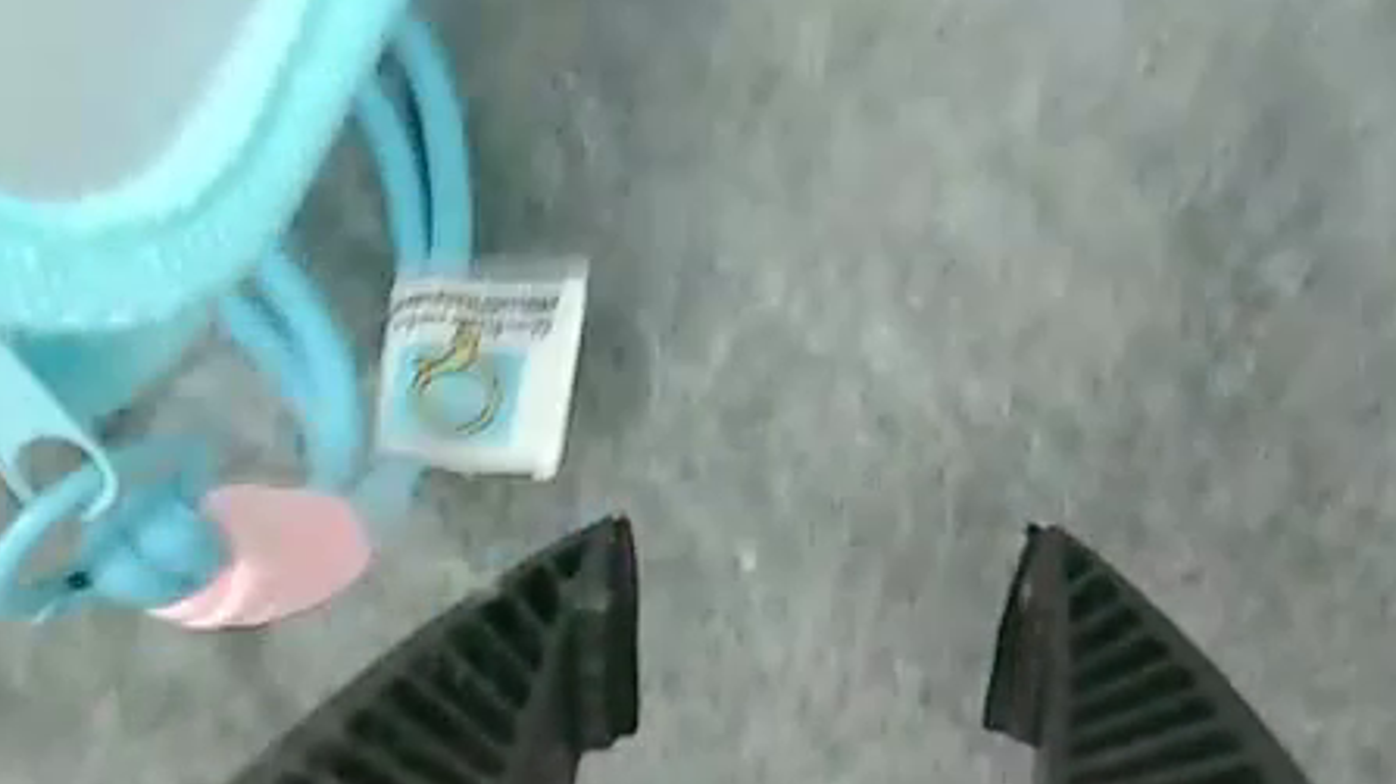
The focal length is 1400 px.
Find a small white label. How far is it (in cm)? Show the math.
Location: (482, 363)
Opposite edges: (471, 474), (489, 265)
Apparent span = √((489 - 471)² + (474 - 265)²) = 210 px
Real span ≈ 3.2 cm
Depth = focal length × real span / apparent span = 1400 × 3.2 / 210 = 21.3 cm
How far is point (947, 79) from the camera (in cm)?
23.1
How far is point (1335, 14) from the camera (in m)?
0.245
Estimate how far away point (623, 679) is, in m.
0.124
